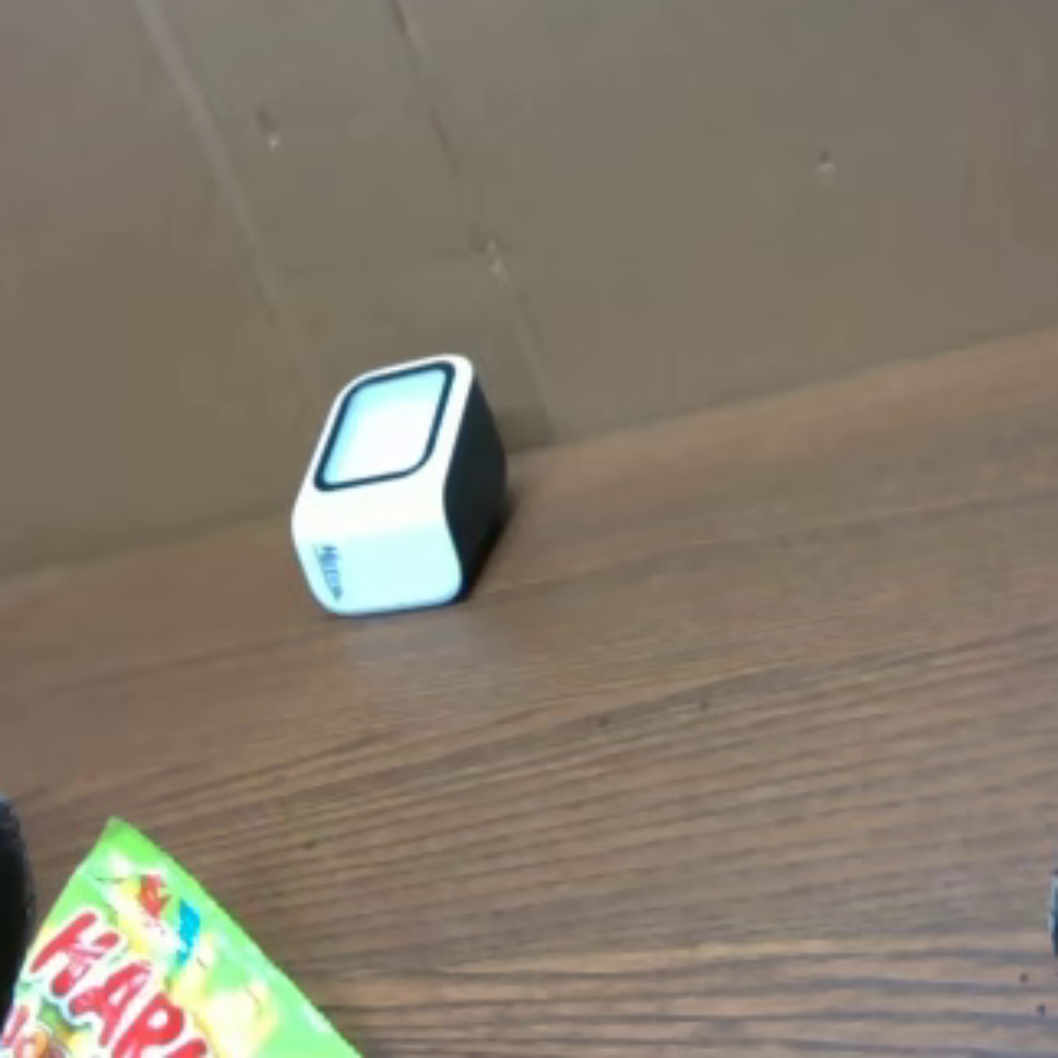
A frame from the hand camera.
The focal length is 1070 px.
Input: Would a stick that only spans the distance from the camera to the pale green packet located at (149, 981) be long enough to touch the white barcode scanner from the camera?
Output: No
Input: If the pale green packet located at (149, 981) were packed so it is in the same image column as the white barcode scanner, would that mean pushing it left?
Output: No
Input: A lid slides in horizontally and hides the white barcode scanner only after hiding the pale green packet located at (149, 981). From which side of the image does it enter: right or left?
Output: Left
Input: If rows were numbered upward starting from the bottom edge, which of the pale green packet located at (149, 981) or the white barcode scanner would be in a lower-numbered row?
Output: The pale green packet
